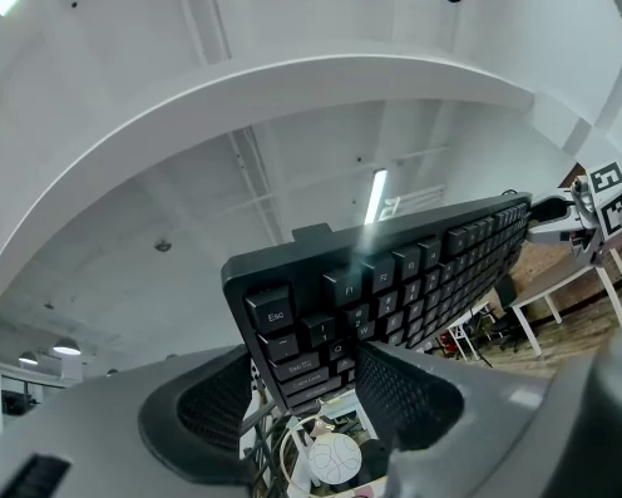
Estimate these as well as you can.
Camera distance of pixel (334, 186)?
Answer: From the lens, pixel (334, 186) is about 305 cm away.
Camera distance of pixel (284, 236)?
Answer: From where the picture was taken, pixel (284, 236) is about 367 cm away.
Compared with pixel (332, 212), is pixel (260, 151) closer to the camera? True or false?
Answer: True
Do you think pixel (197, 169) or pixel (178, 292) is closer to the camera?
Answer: From the camera's viewpoint, the closer of pixel (197, 169) and pixel (178, 292) is pixel (197, 169).
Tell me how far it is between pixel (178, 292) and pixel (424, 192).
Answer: The straight-line distance between pixel (178, 292) and pixel (424, 192) is 547 cm.
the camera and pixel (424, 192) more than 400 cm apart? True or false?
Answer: False
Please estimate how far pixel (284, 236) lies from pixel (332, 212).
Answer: The estimated distance from pixel (332, 212) to pixel (284, 236) is 105 cm.
